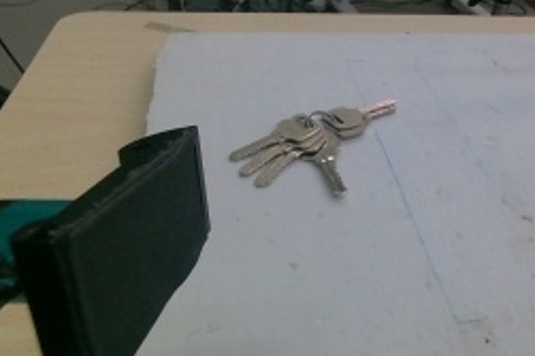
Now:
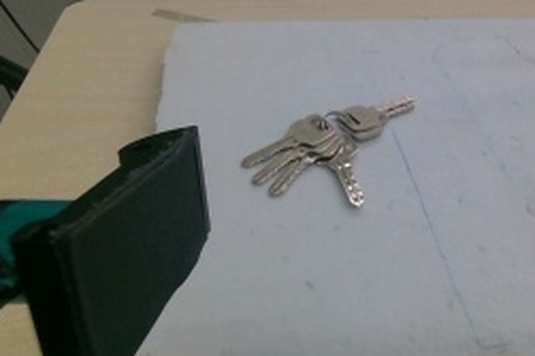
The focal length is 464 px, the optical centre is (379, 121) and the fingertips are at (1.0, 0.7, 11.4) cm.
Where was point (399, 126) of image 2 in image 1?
[381, 126]
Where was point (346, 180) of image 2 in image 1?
[330, 172]
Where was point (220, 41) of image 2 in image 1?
[210, 49]
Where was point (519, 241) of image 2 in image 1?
[494, 229]
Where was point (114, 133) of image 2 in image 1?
[105, 132]
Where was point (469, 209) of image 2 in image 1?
[447, 200]
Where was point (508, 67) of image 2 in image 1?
[486, 76]
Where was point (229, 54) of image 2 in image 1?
[218, 61]
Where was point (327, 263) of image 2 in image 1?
[310, 246]
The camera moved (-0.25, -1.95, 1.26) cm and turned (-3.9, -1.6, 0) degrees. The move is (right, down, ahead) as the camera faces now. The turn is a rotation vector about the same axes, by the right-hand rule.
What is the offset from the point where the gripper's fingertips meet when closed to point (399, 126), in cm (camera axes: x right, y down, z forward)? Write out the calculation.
In image 1: (381, 126)
Lens distortion: small
Without the rotation = (381, 126) rotated by (3.9, 1.6, 0) degrees = (394, 94)
Shift in y = 94 - 126 = -32 px
Pixels from centre = 94 - 121 = -27 px
Depth = (focal length × move down - pixels from centre × move ahead) / shift = (464 × (-1.95) - (-27) × 1.26) / (-32) = (-904.8 - (-34.02)) / (-32) = -870.78 / (-32) = 27.2 cm
Right of the camera = (x - centre x) × depth / focal length = (399 - 379) × 27.2 / 464 = 1.2 cm
Down from the camera = (y - centre y) × depth / focal length = (126 - 121) × 27.2 / 464 = 0.3 cm
Offset = (right, down, depth) - fingertips = (1.2, 0.3, 27.2) - (1.0, 0.7, 11.4) = (0.2, -0.4, 15.8) cm
If I closed now, would that point be between the fingertips? no
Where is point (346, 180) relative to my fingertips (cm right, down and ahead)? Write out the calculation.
In image 1: (330, 172)
Lens distortion: small
Without the rotation = (330, 172) rotated by (3.9, 1.6, 0) degrees = (343, 140)
Shift in y = 140 - 180 = -40 px
Pixels from centre = 140 - 121 = 19 px
Depth = (focal length × move down - pixels from centre × move ahead) / shift = (464 × (-1.95) - 19 × 1.26) / (-40) = (-904.8 - 23.94) / (-40) = -928.74 / (-40) = 23.2 cm
Right of the camera = (x - centre x) × depth / focal length = (346 - 379) × 23.2 / 464 = -1.7 cm
Down from the camera = (y - centre y) × depth / focal length = (180 - 121) × 23.2 / 464 = 2.9 cm
Offset = (right, down, depth) - fingertips = (-1.7, 2.9, 23.2) - (1.0, 0.7, 11.4) = (-2.7, 2.2, 11.8) cm
If I closed now, would that point be between the fingertips? no
